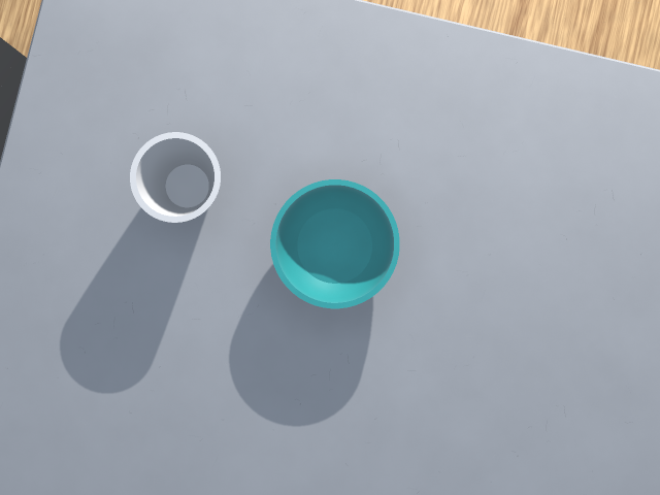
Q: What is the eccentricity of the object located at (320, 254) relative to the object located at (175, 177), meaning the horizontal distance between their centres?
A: 0.12 m.
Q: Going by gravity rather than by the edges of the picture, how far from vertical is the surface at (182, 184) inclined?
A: 90 degrees.
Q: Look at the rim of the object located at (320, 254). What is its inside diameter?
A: 0.08 m.
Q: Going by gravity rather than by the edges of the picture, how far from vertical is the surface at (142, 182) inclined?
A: 10 degrees.
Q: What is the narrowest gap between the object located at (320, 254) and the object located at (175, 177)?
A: 0.04 m.
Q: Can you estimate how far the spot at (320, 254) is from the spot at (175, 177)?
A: 0.12 m.
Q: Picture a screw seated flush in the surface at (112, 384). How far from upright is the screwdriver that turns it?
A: 0 degrees.
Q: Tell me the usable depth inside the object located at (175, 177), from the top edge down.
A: 0.05 m.
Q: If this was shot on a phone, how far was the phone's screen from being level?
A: 3 degrees.
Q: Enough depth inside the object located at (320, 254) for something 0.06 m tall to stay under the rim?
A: No.
